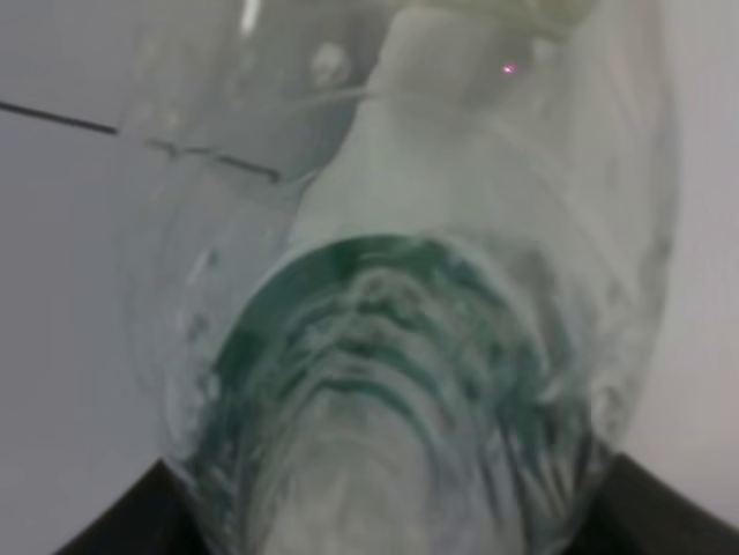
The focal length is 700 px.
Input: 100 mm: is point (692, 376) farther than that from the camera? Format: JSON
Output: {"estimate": true}
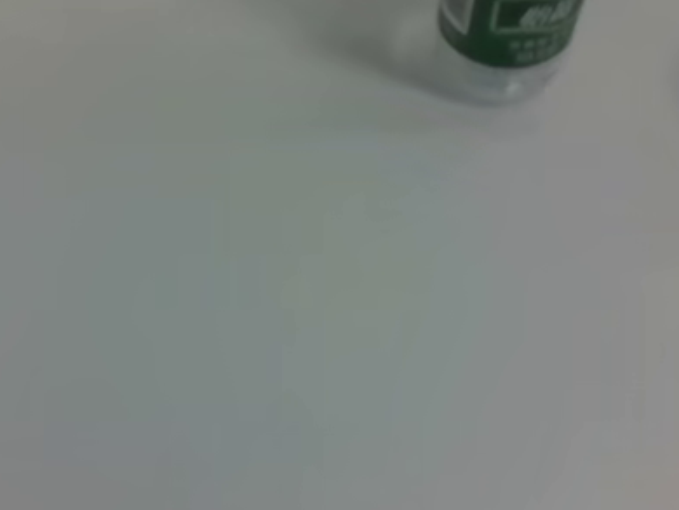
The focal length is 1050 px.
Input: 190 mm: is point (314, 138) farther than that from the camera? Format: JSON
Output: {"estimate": true}
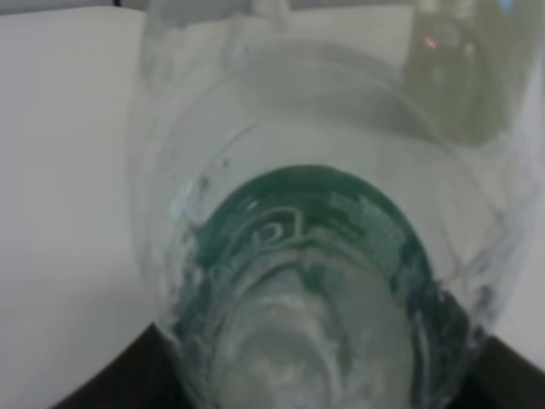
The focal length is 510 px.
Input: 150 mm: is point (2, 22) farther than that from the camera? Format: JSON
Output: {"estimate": true}
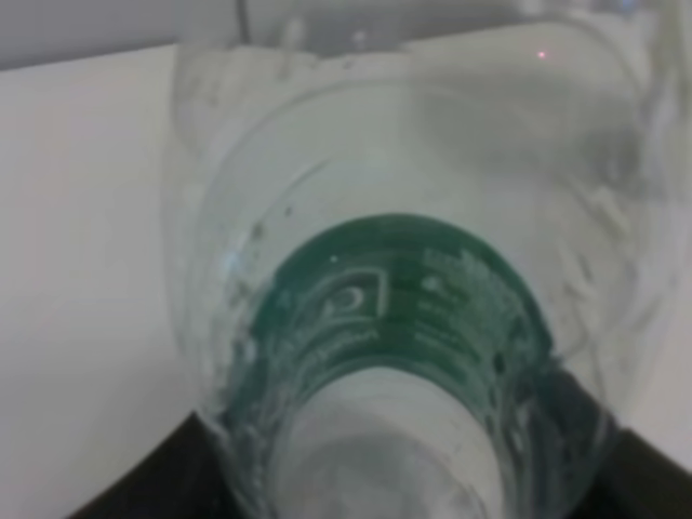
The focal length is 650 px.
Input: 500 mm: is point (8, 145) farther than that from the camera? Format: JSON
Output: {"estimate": false}
